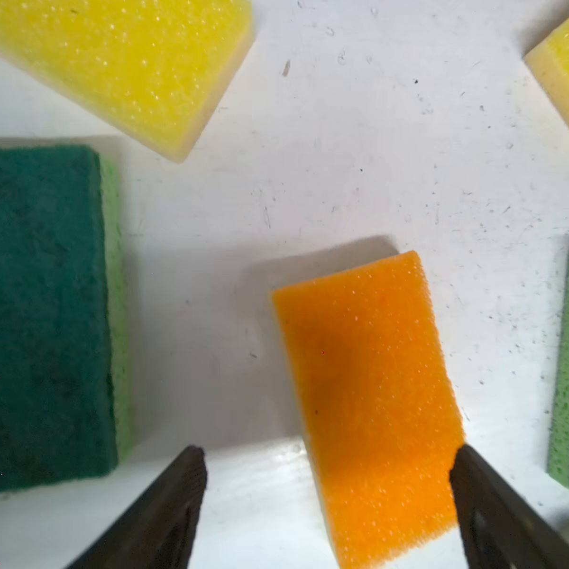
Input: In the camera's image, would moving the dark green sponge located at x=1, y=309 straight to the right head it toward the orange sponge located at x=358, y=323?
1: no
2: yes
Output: 2: yes
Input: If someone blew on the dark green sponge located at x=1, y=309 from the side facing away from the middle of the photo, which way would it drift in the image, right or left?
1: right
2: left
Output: 1: right
